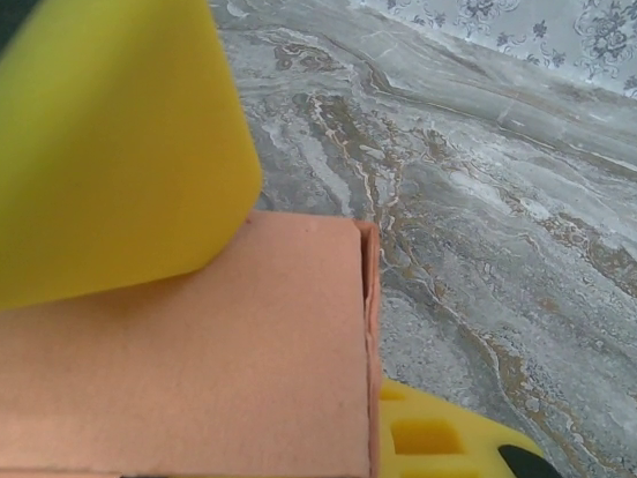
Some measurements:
Operator: If I'm looking through this camera, how far away is the surface at x=531, y=150, in centimetres? Just the number.
Robot: 28
Operator: Is the surface at x=386, y=134 in front of the surface at x=321, y=464, as seen from the camera? True or false?
Robot: False
Operator: How far from the surface at x=321, y=464 is the surface at x=239, y=61, in centimetres? Just the number.
Robot: 31
